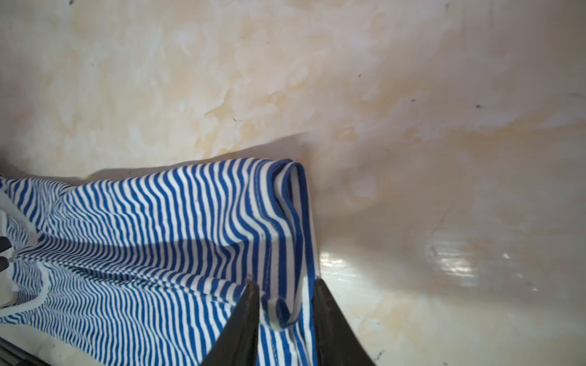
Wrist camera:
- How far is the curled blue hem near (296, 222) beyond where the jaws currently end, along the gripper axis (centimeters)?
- 3.3 centimeters or so.
